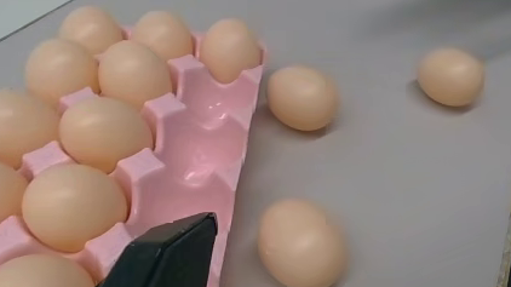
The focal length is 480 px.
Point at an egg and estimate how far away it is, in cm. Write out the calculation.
Pixel: (70, 204)
Opposite edges: (31, 231), (111, 178)
Size in pixels = √((111 - 31)² + (231 - 178)²) = 96 px
Actual size ≈ 3.8 cm
Distance = focal length · actual size / size in pixels = 480 · 3.8 / 96 = 19.0 cm
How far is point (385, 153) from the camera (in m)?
0.29
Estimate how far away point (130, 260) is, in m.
0.07
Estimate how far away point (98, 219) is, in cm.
19.8
